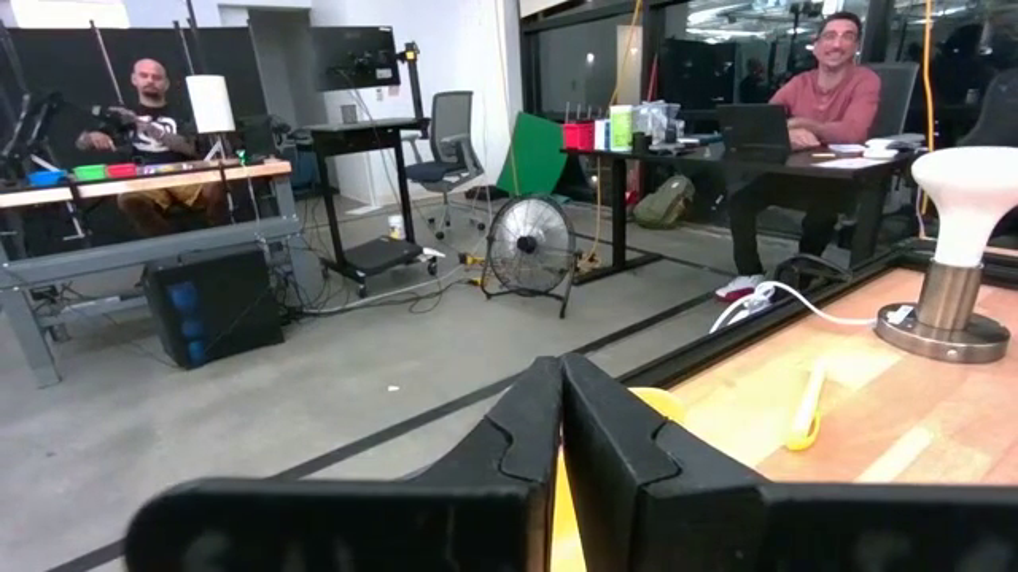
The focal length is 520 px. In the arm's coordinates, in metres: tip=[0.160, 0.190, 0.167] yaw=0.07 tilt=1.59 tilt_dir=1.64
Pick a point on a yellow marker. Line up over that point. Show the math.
Yellow marker: at (804, 429)
Going straight down, the gripper lands: below the image
Gap right in the image: about 0.193 m
Gap up in the image: about 0.219 m
Image right, in the arm's axes = (cos(yaw), sin(yaw)) = (cos(0.07), sin(0.07)) = (0.998, 0.070)
Image up, in the arm's axes = (-sin(yaw), cos(yaw)) = (-0.070, 0.998)
Move = gap right * image right + gap up * image up = 0.193 * (0.998, 0.070) + 0.219 * (-0.070, 0.998) = (0.177, 0.232) m
Goal = tip + move = (0.160, 0.190) + (0.177, 0.232) = (0.337, 0.422) m
Distance to move = sqrt(0.177^2 + 0.232^2) = 0.292 m
Lined up already (within 0.02 m)? 0.292 >= 0.02, so no
